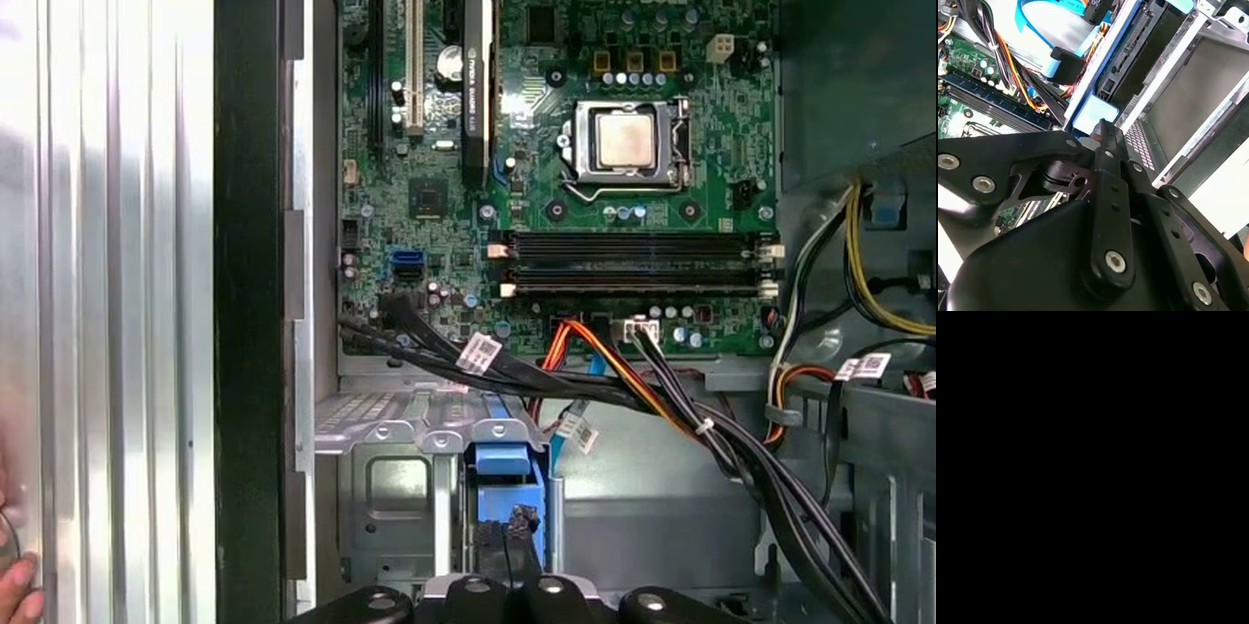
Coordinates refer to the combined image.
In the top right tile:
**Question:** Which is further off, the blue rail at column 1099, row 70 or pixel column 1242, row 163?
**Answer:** Pixel column 1242, row 163.

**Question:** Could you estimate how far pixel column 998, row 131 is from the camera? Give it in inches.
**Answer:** 13.1 inches.

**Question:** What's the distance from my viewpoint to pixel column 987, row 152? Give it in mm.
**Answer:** 82 millimetres.

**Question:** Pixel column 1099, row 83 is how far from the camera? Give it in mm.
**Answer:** 171 millimetres.

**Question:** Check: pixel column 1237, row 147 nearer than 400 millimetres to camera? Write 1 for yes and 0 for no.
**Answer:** 1

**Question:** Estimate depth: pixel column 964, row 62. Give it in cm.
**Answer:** 29.0 centimetres.

